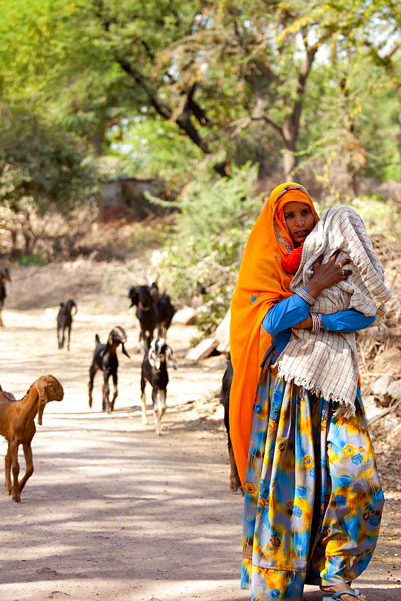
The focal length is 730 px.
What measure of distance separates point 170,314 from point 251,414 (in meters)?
9.80

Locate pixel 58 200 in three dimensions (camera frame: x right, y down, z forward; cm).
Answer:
(-514, -361, 2663)

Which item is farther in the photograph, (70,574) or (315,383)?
(70,574)

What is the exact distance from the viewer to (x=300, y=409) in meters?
3.44

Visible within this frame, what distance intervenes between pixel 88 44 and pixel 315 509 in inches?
997

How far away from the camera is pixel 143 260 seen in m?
23.5

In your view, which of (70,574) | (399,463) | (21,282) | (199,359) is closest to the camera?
(70,574)

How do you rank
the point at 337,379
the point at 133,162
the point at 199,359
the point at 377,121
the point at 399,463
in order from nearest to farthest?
the point at 337,379 < the point at 399,463 < the point at 199,359 < the point at 377,121 < the point at 133,162

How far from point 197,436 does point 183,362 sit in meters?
4.22

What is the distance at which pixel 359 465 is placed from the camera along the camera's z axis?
3.28 m

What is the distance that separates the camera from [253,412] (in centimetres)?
359

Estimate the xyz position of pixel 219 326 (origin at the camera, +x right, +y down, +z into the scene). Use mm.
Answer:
(326, 454, 12666)

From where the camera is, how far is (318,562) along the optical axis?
11.1 ft

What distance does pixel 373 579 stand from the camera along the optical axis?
13.0 ft

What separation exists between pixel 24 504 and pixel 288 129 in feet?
63.5

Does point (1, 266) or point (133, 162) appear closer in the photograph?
point (1, 266)

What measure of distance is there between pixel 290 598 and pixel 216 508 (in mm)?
2291

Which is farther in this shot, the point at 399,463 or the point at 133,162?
the point at 133,162

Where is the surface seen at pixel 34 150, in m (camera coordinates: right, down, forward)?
(-5.80, -5.26, 25.77)

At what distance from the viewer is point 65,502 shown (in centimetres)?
548

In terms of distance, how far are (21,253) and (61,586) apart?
23350 millimetres

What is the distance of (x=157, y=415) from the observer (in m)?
8.12

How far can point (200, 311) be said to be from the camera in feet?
43.9
